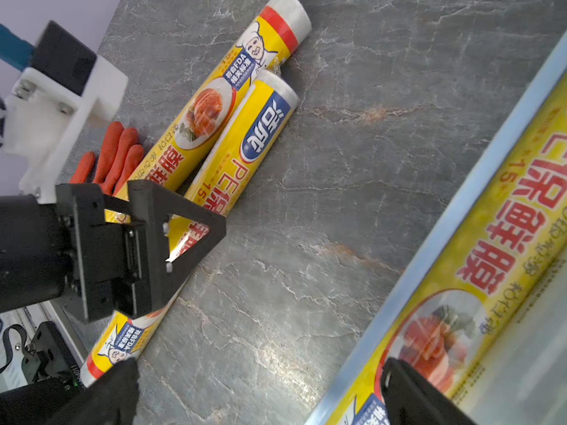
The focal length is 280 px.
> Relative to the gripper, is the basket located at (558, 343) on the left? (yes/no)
No
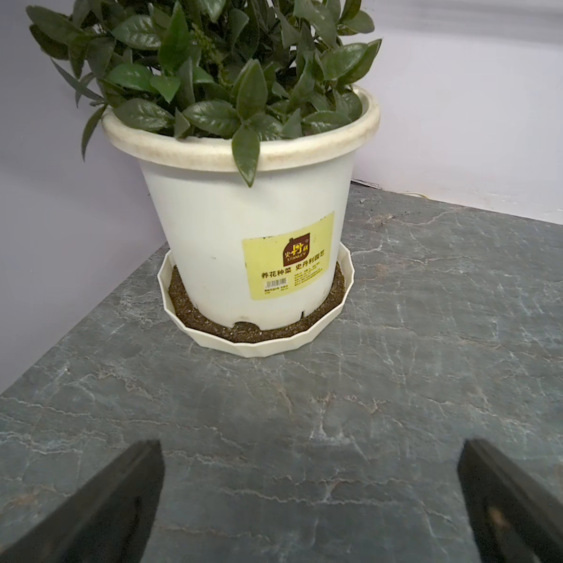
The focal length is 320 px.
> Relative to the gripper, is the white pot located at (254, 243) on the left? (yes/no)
Yes
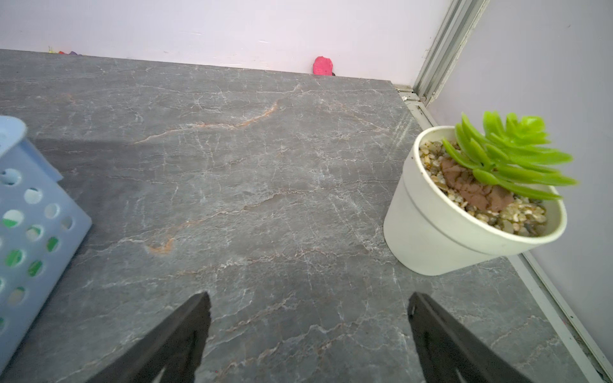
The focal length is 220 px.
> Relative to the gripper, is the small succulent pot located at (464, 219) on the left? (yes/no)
No
